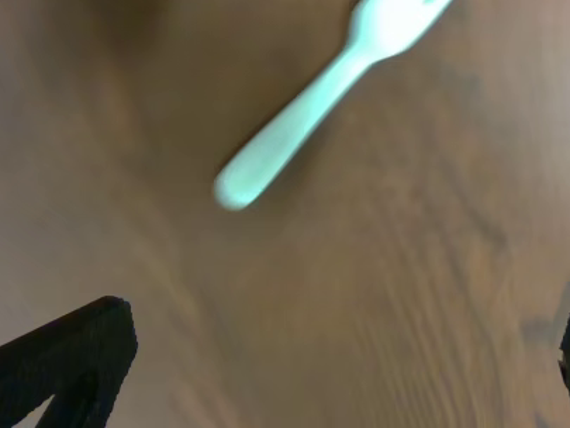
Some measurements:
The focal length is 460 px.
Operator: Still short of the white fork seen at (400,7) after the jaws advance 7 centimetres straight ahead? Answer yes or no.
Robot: yes
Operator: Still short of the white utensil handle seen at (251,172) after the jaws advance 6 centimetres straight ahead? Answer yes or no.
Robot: yes
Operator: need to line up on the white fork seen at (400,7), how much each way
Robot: Jog 2 centimetres to the right and 5 centimetres up.
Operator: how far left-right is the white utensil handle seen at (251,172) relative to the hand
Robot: 5 centimetres to the left or so.
